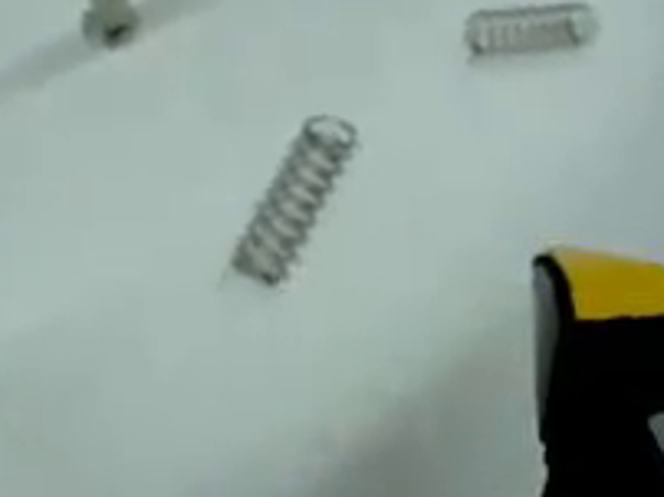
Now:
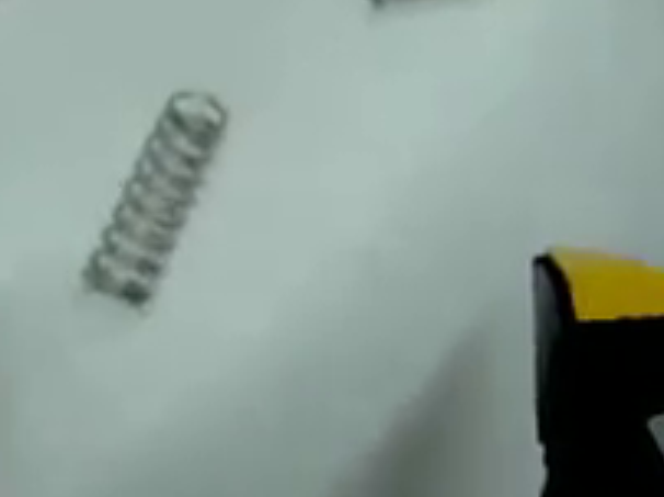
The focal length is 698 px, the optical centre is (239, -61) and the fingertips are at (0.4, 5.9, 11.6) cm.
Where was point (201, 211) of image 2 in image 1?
[330, 213]
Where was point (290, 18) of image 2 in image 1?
[405, 65]
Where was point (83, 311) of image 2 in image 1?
[225, 293]
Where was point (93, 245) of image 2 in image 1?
[240, 236]
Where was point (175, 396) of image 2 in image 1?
[297, 365]
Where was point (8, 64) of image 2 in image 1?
[165, 91]
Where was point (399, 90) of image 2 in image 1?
[493, 130]
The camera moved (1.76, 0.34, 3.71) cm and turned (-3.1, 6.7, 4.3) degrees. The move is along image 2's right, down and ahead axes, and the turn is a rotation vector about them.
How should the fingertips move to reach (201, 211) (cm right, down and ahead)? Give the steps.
Match in image 1: (330, 213)
Lens distortion: too large to triangulate
Depth by eye: about 15.6 cm
Right of the camera: about -0.9 cm
Down from the camera: about 6.4 cm
Offset = (right, down, depth) - fingertips = (-0.9, 6.4, 15.6) - (0.4, 5.9, 11.6) = (-1.3, 0.5, 4.0) cm
Between the fingers? no
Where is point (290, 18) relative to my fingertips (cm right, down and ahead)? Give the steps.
Match in image 1: (405, 65)
Lens distortion: too large to triangulate
Depth by eye: about 20.1 cm
Right of the camera = (x - centre x) * depth / focal length = (290 - 239) * 20.1 / 698 = 1.5 cm
Down from the camera = (y - centre y) * depth / focal length = (18 - (-61)) * 20.1 / 698 = 2.3 cm
Offset = (right, down, depth) - fingertips = (1.5, 2.3, 20.1) - (0.4, 5.9, 11.6) = (1.1, -3.6, 8.5) cm
Between the fingers? no
